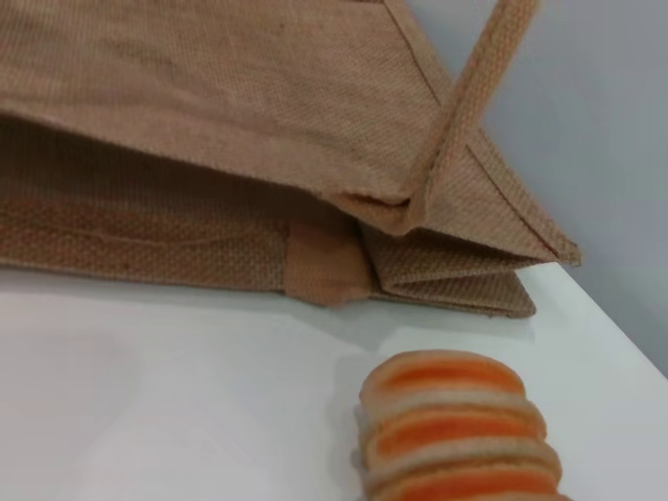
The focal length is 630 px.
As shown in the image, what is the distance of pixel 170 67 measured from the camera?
29.7 centimetres

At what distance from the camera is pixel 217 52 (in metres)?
0.323

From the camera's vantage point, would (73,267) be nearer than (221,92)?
Yes

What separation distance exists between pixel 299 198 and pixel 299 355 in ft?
0.257

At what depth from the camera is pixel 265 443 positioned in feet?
0.653

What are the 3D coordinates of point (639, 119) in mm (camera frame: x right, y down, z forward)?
(154, -68, 329)

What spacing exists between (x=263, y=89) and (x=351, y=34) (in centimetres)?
9.8

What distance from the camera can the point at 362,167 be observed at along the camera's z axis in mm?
278

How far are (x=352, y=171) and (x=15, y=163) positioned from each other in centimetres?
12.8

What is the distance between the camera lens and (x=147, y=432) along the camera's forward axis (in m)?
0.187

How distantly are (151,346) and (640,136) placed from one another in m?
0.265

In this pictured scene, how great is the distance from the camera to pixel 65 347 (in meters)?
0.196

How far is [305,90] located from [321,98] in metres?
0.010

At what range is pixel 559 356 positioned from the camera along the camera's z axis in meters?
0.283

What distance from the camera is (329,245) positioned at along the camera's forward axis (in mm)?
268

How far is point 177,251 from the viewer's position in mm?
238

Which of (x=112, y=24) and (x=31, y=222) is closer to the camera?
(x=31, y=222)

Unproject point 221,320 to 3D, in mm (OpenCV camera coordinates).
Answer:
(-43, 25, 226)

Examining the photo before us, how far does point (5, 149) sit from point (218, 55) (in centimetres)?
12.4

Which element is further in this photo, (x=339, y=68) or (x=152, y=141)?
(x=339, y=68)

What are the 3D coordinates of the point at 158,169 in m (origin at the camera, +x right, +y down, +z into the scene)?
(-0.074, -0.033, 0.257)
